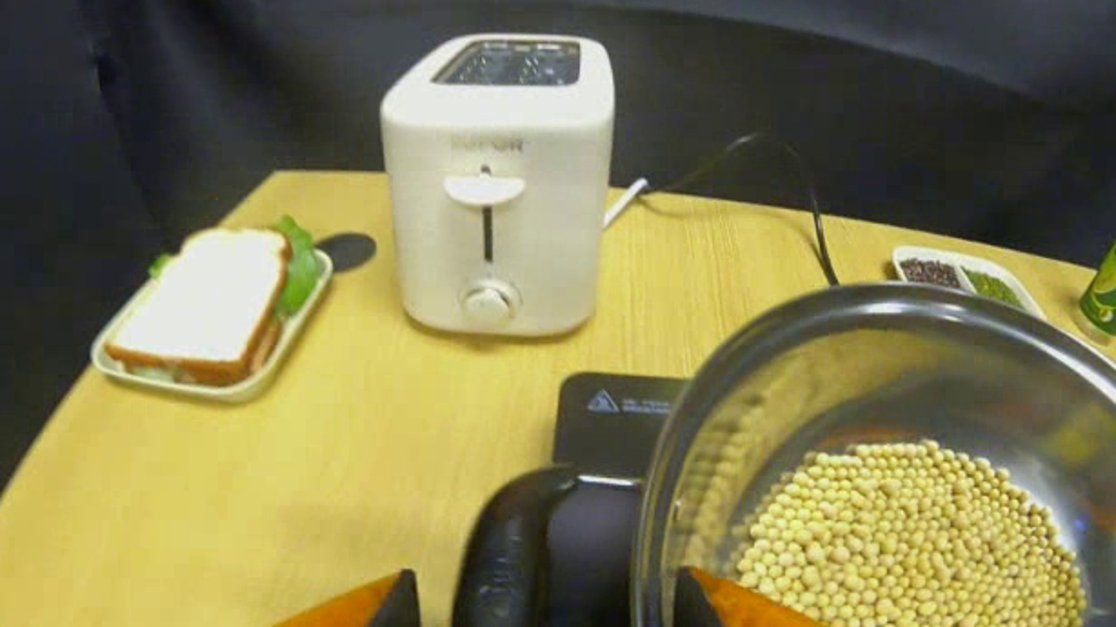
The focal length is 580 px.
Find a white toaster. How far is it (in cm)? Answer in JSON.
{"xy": [498, 109], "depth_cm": 24.5}
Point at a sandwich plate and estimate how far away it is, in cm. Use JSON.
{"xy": [248, 388], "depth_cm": 27.1}
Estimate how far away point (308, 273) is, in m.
0.333
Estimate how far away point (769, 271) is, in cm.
42.0
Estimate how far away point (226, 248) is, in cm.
31.9
